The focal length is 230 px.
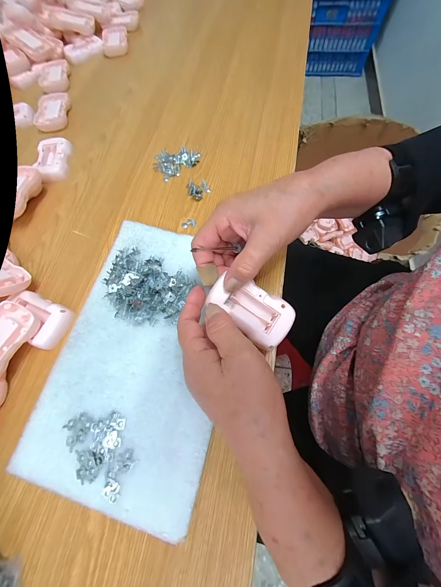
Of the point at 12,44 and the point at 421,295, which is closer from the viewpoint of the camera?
the point at 421,295

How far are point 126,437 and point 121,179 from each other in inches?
14.48

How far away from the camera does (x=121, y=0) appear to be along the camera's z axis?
1.911 feet

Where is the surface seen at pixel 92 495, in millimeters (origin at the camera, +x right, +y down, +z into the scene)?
(-118, 187, 216)

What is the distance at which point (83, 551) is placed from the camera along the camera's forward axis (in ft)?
0.69

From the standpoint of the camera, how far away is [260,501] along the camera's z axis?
149 mm

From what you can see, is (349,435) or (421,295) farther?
(349,435)

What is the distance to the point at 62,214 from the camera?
356mm

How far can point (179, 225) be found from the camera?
337 millimetres

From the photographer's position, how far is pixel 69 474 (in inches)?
8.78

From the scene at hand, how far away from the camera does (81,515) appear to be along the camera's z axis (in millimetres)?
220

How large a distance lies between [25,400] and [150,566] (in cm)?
20.7

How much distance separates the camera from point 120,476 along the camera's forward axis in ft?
0.72

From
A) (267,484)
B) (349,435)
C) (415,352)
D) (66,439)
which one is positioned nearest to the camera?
(267,484)

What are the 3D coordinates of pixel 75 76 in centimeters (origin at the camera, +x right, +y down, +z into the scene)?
(-30.9, -46.2, 49.7)

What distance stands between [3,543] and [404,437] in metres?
0.37

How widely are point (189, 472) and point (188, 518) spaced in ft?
0.11

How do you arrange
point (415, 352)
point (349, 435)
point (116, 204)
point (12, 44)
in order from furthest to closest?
1. point (12, 44)
2. point (116, 204)
3. point (349, 435)
4. point (415, 352)

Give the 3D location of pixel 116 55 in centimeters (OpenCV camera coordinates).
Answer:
(-22.9, -52.7, 51.6)

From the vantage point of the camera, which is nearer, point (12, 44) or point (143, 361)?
point (143, 361)

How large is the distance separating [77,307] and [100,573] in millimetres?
258

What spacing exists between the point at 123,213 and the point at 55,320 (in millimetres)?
176

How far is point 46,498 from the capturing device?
229mm
